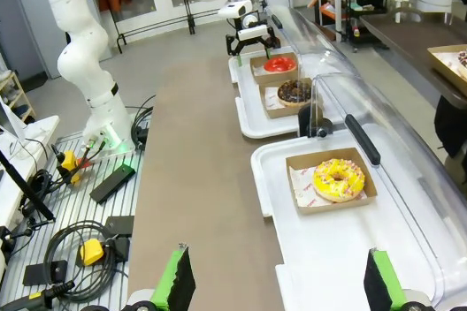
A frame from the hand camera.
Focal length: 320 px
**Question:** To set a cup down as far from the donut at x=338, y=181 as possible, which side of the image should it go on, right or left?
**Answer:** left

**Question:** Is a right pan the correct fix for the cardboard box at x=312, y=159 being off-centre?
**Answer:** yes

